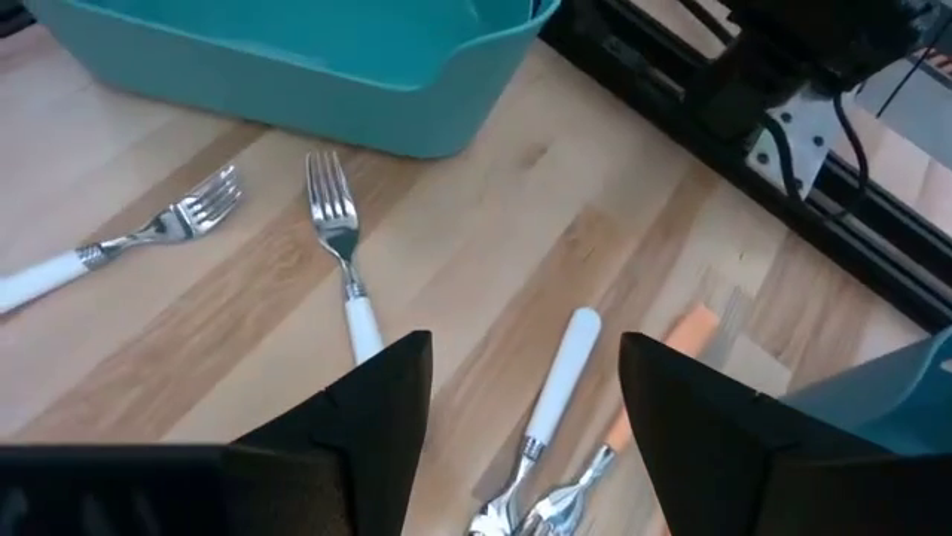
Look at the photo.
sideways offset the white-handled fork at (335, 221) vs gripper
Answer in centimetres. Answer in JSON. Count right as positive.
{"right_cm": -9.4}
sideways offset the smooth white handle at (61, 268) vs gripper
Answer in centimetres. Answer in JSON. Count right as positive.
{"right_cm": -21.0}
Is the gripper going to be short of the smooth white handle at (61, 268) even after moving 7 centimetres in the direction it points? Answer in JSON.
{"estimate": true}
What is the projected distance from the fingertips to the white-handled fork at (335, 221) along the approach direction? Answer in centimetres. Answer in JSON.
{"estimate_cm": 17.0}
